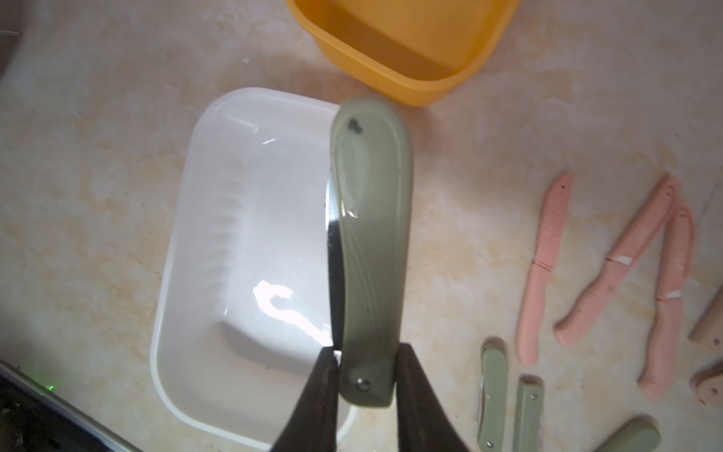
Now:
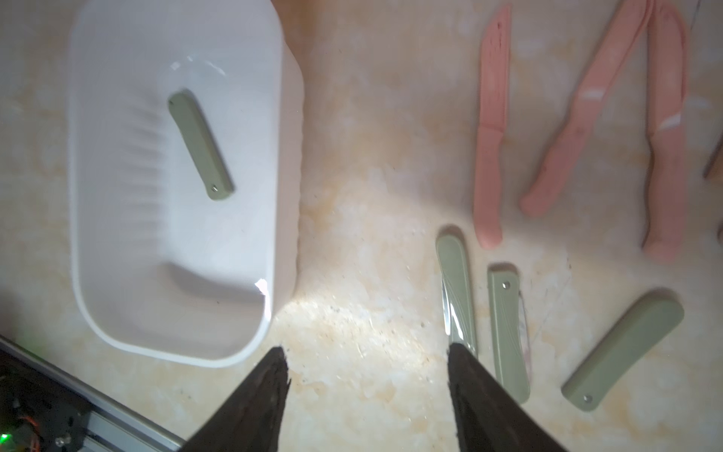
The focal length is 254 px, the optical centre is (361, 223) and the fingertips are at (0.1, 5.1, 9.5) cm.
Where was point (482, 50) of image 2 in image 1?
[546, 203]
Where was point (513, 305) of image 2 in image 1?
[537, 413]
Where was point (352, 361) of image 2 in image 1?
[388, 438]
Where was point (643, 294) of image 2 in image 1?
[632, 417]
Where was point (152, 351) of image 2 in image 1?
[210, 428]
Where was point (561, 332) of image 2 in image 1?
[567, 438]
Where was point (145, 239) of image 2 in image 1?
[209, 300]
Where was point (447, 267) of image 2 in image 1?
[490, 374]
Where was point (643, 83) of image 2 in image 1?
[659, 259]
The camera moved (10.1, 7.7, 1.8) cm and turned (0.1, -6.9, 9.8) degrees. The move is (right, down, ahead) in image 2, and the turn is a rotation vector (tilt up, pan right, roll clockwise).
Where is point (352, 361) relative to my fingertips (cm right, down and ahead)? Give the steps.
Match in image 1: (388, 438)
Lens distortion: small
With the camera's turn undone = (388, 438) rotated by (-0.1, 6.9, -9.8) degrees = (457, 434)
Shift in x = 457 - 352 = 105 px
Pixels from centre = 457 - 361 = 96 px
Depth = (focal length * move right - pixels from centre * move ahead) / shift = (254 * 10.1 - 96 * 1.8) / 105 = (2565.4 - 172.8) / 105 = 2392.6 / 105 = 22.8 cm
Right of the camera ≈ -0.9 cm
Down from the camera ≈ 11.5 cm
Offset = (right, down, depth) - fingertips = (-0.9, 11.5, 22.8) - (0.1, 5.1, 9.5) = (-1.0, 6.4, 13.3) cm
Between the fingers? no
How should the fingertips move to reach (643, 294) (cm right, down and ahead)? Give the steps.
Match in image 1: (632, 417)
Lens distortion: small
With the camera's turn undone = (632, 417) rotated by (-0.1, 6.9, -9.8) degrees = (745, 390)
Shift in x = 745 - 643 = 102 px
Pixels from centre = 745 - 361 = 384 px
Depth = (focal length * move right - pixels from centre * move ahead) / shift = (254 * 10.1 - 384 * 1.8) / 102 = (2565.4 - 691.2) / 102 = 1874.2 / 102 = 18.4 cm
Right of the camera ≈ 20.5 cm
Down from the camera ≈ 4.9 cm
Offset = (right, down, depth) - fingertips = (20.5, 4.9, 18.4) - (0.1, 5.1, 9.5) = (20.4, -0.2, 8.9) cm
Between the fingers? no
